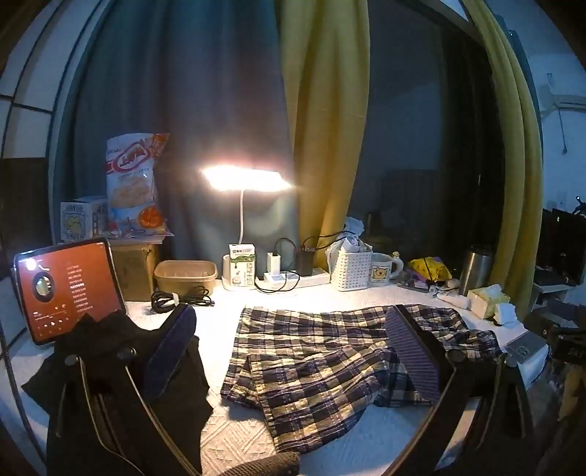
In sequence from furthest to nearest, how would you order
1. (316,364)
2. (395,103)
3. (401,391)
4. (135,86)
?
(395,103) > (135,86) > (316,364) > (401,391)

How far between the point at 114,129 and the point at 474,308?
1.12 m

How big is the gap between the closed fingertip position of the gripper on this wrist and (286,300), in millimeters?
438

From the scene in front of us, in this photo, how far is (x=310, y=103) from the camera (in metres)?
0.52

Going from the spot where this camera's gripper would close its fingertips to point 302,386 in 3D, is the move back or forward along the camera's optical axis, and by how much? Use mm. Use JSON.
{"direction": "forward", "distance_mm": 127}

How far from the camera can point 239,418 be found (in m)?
0.22

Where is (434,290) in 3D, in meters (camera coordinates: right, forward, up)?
(0.435, 0.570, -0.146)

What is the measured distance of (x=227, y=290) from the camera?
0.57 metres

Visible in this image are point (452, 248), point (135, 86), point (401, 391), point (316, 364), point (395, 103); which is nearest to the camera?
point (401, 391)

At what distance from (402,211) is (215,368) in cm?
94.3

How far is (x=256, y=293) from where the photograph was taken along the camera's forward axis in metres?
0.57

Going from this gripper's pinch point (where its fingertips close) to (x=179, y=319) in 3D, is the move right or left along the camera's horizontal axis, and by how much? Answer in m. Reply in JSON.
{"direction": "left", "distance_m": 0.047}

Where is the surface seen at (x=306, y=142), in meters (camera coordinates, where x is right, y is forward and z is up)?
(0.041, 0.564, 0.267)

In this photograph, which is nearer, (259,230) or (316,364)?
(316,364)

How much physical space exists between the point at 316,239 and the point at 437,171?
2.759 feet

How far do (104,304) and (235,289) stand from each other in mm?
342

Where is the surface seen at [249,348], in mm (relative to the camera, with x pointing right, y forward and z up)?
(-73, 363, -189)

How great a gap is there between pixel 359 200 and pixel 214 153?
58.5cm

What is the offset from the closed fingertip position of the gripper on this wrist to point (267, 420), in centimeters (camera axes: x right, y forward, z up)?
(-2.8, 8.3, -18.6)

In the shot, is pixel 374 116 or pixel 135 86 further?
pixel 374 116

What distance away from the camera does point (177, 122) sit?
0.47 m

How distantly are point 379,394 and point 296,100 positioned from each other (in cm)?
64.1

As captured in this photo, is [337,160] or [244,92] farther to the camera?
[337,160]

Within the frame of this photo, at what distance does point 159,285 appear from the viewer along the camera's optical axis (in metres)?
0.48

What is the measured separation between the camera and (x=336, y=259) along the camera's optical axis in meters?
0.63

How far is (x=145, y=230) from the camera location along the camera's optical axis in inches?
19.15

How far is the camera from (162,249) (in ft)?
1.93
